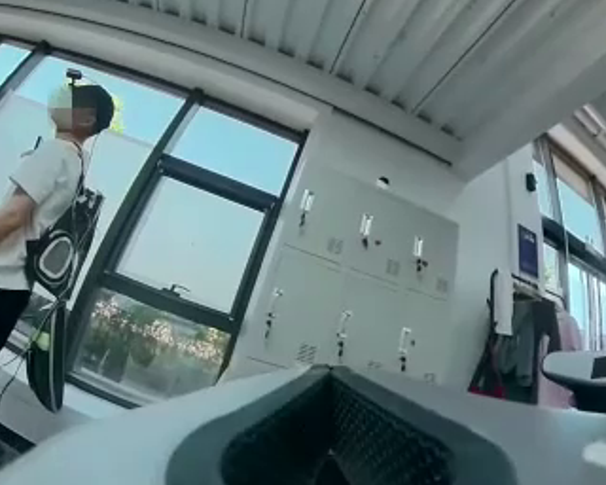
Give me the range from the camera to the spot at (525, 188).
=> 240.7 cm
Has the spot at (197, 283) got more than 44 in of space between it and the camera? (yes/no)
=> yes
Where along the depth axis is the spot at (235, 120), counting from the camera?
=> 212.0 cm
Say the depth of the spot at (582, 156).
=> 352.8 cm
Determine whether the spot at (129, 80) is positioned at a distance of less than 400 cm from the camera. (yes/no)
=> yes
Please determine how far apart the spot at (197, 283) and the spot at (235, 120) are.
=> 127.4 cm
